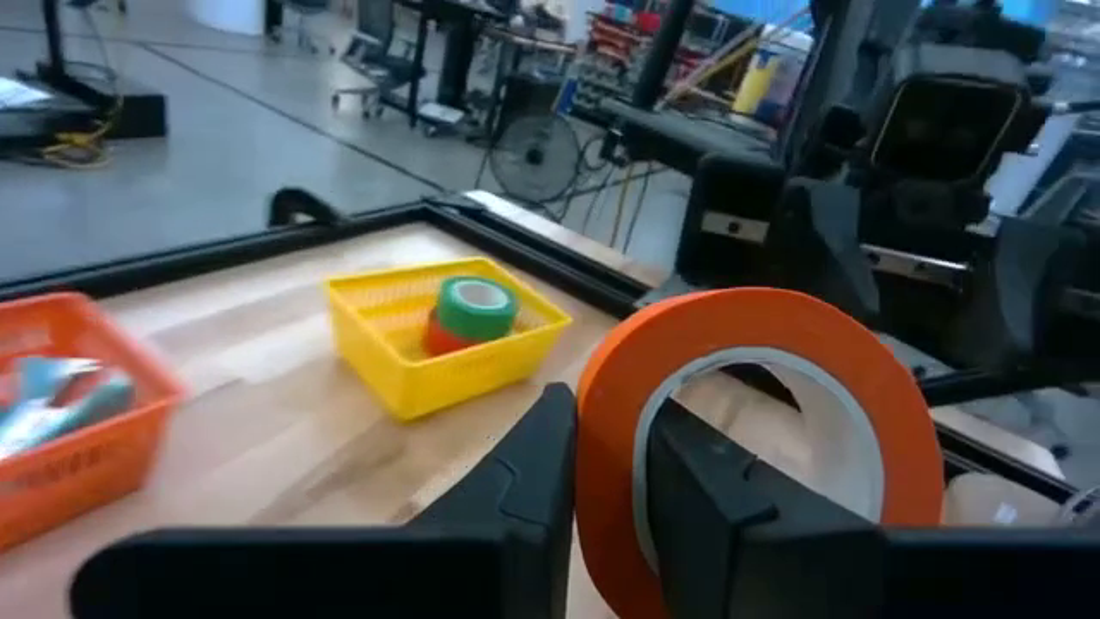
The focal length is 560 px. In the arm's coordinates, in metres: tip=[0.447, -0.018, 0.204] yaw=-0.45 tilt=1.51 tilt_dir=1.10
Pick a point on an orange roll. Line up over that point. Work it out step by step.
Orange roll: pixel (605, 499)
Where the gripper would land: (606, 412)
Gap right in the picture ≈ 0.000 m
Gap up in the picture ≈ -0.020 m
Picture right, in the arm's axes = (cos(yaw), sin(yaw)) = (cos(-0.45), sin(-0.45)) = (0.900, -0.435)
Picture up, in the arm's axes = (-sin(yaw), cos(yaw)) = (0.435, 0.900)
Move = gap right × picture right + gap up × picture up = 0.000 × (0.900, -0.435) + (-0.020) × (0.435, 0.900) = (-0.009, -0.018) m
New position = tip + move = (0.447, -0.018) + (-0.009, -0.018) = (0.438, -0.036) m
Length of the move = √((-0.009)² + (-0.018)²) = 0.02012 m
Lined up before the move (within 0.02 m)? 0.02012 ≥ 0.02, so no
